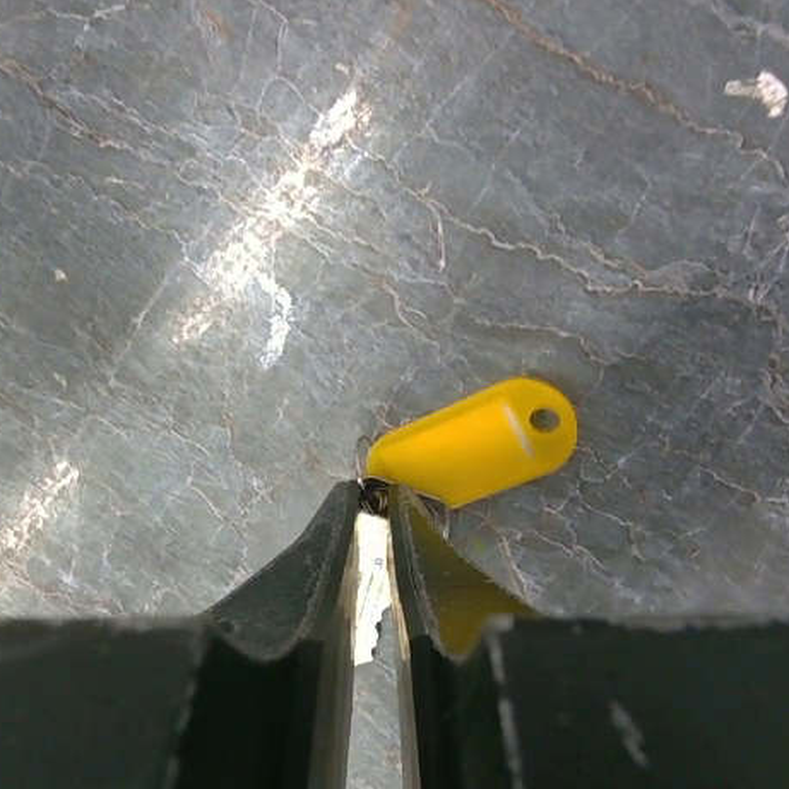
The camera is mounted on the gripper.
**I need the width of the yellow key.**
0.8 inches

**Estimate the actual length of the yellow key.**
1.5 inches

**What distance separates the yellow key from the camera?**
5.5 inches

